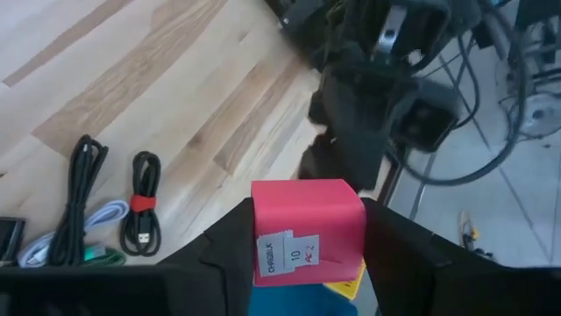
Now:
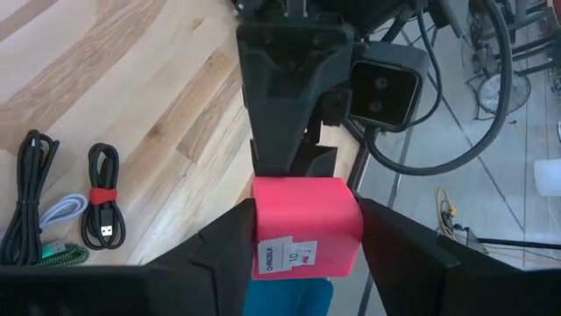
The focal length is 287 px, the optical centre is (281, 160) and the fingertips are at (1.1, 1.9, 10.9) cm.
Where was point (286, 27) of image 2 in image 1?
[374, 72]
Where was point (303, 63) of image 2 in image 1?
[378, 98]
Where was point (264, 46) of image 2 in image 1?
[352, 84]
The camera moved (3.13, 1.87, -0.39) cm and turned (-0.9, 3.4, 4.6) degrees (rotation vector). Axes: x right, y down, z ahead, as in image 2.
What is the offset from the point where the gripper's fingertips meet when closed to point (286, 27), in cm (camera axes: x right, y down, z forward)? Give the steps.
Match in image 1: (374, 72)
Lens distortion: small
Corrected for the turn = (374, 72) rotated by (0.9, -3.4, -4.6) degrees = (349, 62)
Shift in x = 349 - 286 = 63 px
Pixels from centre = 349 - 281 = 68 px
Depth = (focal length * move right - pixels from centre * move ahead) / shift = (287 * 3.13 - 68 * (-0.39)) / 63 = (898.31 - (-26.52)) / 63 = 924.83 / 63 = 14.7 cm
Right of the camera = (x - centre x) * depth / focal length = (286 - 281) * 14.7 / 287 = 0.3 cm
Down from the camera = (y - centre y) * depth / focal length = (27 - 160) * 14.7 / 287 = -6.8 cm
Offset = (right, down, depth) - fingertips = (0.3, -6.8, 14.7) - (1.1, 1.9, 10.9) = (-0.8, -8.7, 3.8) cm
If I closed now, would that point be between the fingertips? no
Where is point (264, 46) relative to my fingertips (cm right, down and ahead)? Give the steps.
Match in image 1: (352, 84)
Lens distortion: small
Corrected for the turn = (352, 84) rotated by (0.9, -3.4, -4.6) degrees = (328, 75)
Shift in x = 328 - 264 = 64 px
Pixels from centre = 328 - 281 = 47 px
Depth = (focal length * move right - pixels from centre * move ahead) / shift = (287 * 3.13 - 47 * (-0.39)) / 64 = (898.31 - (-18.33)) / 64 = 916.64 / 64 = 14.3 cm
Right of the camera = (x - centre x) * depth / focal length = (264 - 281) * 14.3 / 287 = -0.8 cm
Down from the camera = (y - centre y) * depth / focal length = (46 - 160) * 14.3 / 287 = -5.7 cm
Offset = (right, down, depth) - fingertips = (-0.8, -5.7, 14.3) - (1.1, 1.9, 10.9) = (-1.9, -7.6, 3.4) cm
If I closed now, would that point be between the fingertips? no
